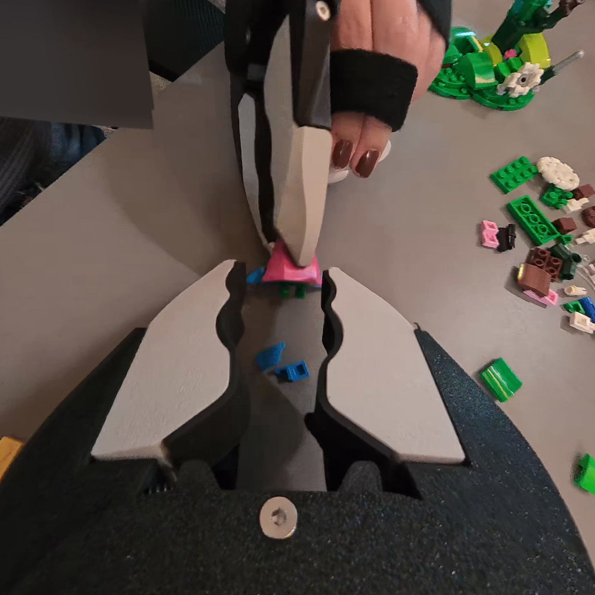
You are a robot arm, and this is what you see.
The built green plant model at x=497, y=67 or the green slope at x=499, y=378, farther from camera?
built green plant model
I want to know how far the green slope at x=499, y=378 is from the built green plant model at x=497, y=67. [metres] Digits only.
0.222
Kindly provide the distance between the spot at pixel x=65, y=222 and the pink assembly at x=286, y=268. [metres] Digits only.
0.119
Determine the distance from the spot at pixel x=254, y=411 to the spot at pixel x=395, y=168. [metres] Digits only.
0.169
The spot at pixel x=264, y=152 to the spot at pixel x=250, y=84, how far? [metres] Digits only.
0.036
